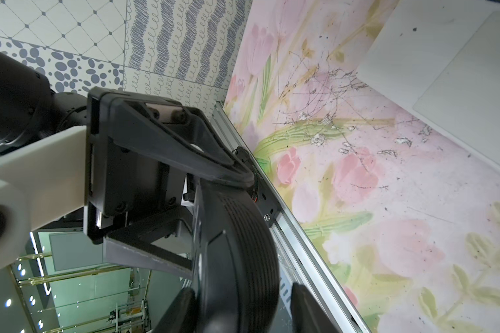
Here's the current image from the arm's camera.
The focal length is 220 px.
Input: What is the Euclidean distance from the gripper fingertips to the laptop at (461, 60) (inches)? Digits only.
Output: 10.4
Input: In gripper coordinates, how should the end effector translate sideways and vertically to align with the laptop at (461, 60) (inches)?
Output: 7.7 to the right, 3.3 up
